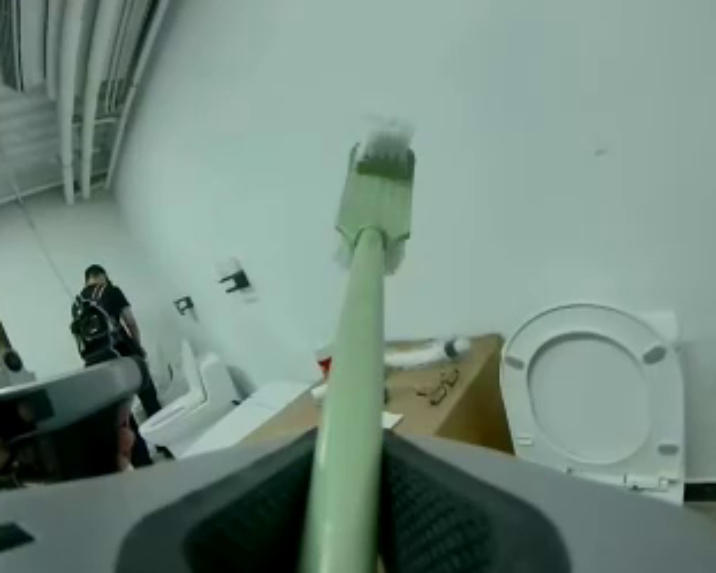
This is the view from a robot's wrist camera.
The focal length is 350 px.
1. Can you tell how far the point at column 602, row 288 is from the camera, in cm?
71.2 centimetres
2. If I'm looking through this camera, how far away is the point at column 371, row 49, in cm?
82.7 centimetres
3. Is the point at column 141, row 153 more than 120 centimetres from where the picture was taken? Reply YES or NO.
YES
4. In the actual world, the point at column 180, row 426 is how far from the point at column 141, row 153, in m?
1.910 metres
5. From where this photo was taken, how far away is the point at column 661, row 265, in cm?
60.2 centimetres
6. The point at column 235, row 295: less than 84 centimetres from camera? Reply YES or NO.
NO
